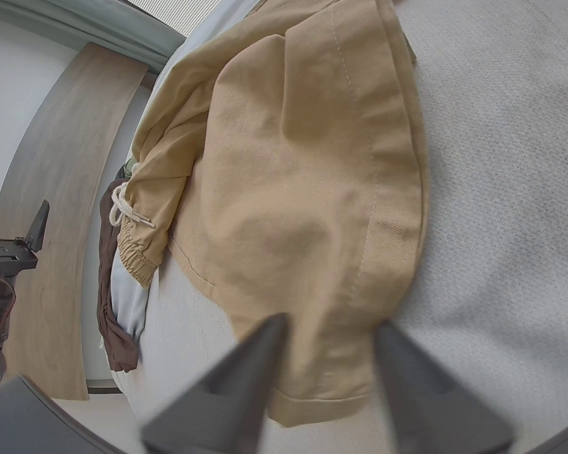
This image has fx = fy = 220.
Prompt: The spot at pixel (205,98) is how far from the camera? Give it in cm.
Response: About 18.9cm.

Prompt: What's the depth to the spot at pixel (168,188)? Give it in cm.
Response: About 24.8cm.

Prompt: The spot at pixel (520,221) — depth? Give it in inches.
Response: About 2.0in.

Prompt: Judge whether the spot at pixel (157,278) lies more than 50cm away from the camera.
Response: No.

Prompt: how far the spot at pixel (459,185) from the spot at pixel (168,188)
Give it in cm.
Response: About 27.4cm.

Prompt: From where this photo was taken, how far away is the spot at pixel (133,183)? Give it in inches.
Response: About 9.7in.

